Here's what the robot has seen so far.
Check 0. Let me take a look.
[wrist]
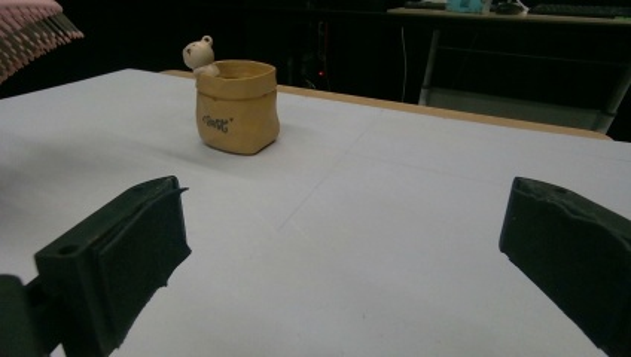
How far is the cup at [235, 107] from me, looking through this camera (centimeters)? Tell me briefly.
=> I'd say 29.6 cm.
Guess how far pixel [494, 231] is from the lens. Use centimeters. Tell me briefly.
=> Roughly 22.6 cm.
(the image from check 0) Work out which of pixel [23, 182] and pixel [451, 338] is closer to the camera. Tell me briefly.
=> That would be pixel [451, 338].
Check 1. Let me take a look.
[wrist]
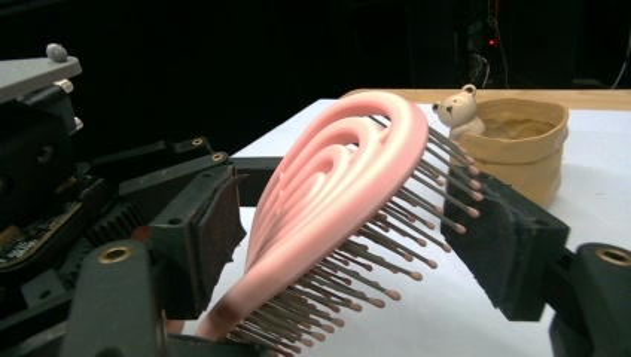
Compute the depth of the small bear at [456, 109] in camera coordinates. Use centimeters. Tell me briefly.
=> I'd say 23.3 cm.
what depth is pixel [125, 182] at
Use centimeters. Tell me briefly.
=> 14.2 cm, roughly.
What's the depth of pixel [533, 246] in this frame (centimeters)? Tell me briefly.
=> 6.7 cm.
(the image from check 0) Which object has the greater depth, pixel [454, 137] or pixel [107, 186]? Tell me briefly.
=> Pixel [454, 137] is more distant.
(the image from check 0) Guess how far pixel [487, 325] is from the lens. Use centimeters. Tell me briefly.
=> Somewhere near 16.4 cm.
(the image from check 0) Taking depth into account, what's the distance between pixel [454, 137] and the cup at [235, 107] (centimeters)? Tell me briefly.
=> Looks like 24.3 cm.
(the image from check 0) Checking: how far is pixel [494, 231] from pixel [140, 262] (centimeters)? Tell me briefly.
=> Around 22.7 cm, point to point.
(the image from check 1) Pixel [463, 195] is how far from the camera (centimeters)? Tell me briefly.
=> 8.2 cm.
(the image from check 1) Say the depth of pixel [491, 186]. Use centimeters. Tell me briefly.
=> I'd say 8.1 cm.
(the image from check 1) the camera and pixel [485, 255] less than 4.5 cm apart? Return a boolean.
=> false
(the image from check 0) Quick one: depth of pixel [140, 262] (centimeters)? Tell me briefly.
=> About 7.0 cm.
